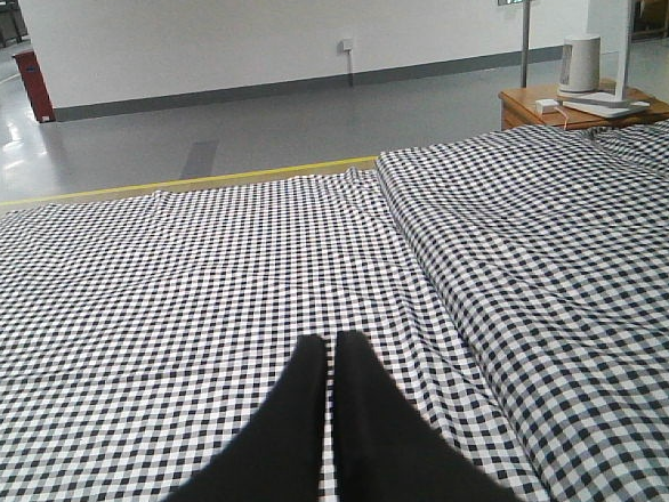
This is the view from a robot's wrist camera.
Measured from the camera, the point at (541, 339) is 69.3 cm away.
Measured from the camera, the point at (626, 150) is 130.0 cm away.
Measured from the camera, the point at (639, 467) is 51.7 cm away.
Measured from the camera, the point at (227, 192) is 146.7 cm away.
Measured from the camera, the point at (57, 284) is 108.9 cm away.
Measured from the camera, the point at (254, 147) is 346.5 cm away.
